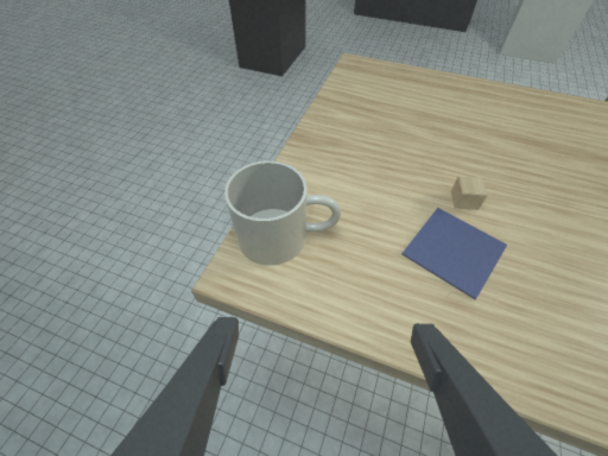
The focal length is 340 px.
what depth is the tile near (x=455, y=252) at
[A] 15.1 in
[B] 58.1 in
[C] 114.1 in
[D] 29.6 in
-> [A]
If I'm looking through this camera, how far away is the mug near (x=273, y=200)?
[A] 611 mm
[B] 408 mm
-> [B]
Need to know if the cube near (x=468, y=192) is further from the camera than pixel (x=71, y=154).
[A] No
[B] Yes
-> [A]
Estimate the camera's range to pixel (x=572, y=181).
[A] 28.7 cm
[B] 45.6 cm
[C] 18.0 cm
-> [B]
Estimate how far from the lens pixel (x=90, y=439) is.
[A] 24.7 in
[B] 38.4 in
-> [B]
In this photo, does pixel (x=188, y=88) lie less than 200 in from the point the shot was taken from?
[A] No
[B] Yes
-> [B]
